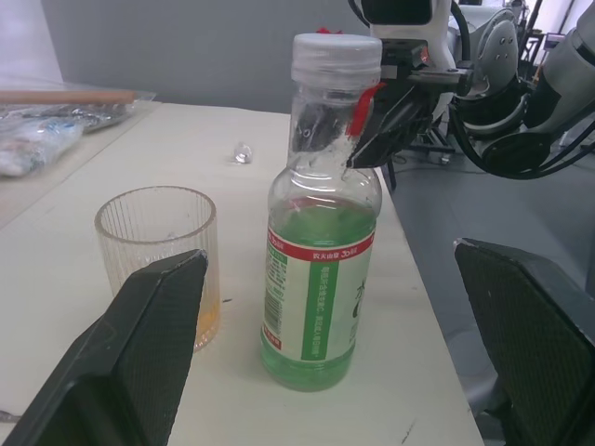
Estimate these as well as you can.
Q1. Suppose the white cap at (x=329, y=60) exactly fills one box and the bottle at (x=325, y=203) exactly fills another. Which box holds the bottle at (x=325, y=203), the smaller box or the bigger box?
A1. the bigger box

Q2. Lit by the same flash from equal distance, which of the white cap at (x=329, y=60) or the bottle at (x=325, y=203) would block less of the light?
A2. the white cap

